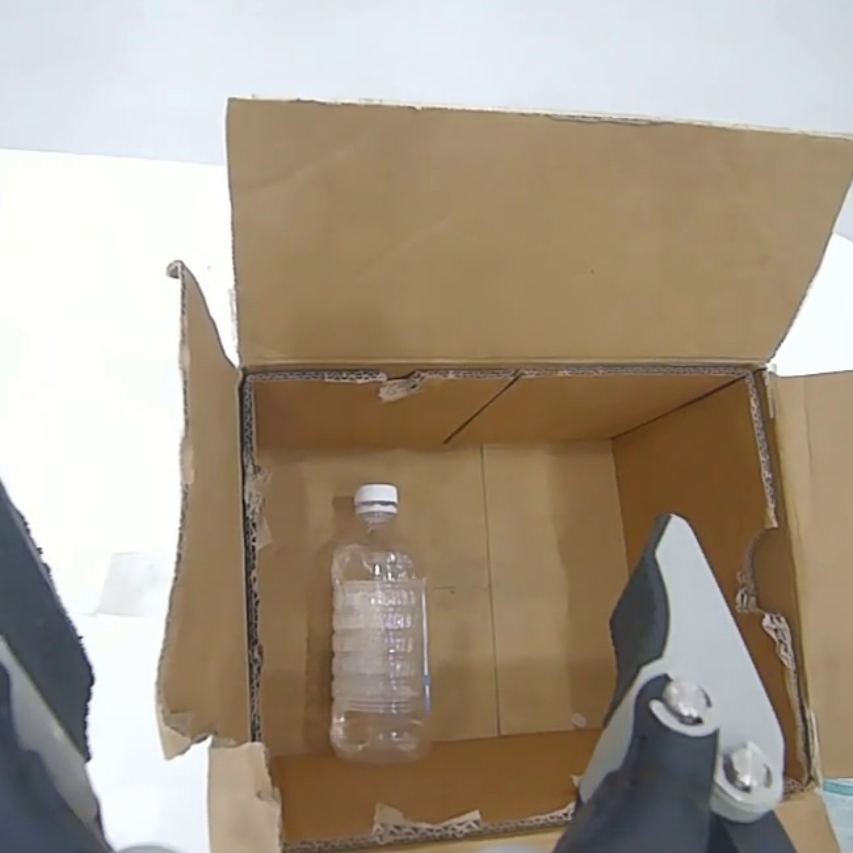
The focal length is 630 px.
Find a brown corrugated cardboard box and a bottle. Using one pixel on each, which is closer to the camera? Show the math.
Brown corrugated cardboard box: pixel (534, 323), depth ~ 32.4 cm
Bottle: pixel (383, 698), depth ~ 40.4 cm
Compare the depths: 32.4 < 40.4
Closer to the camera: brown corrugated cardboard box
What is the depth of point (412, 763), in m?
0.40
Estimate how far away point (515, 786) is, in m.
0.35
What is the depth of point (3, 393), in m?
0.46
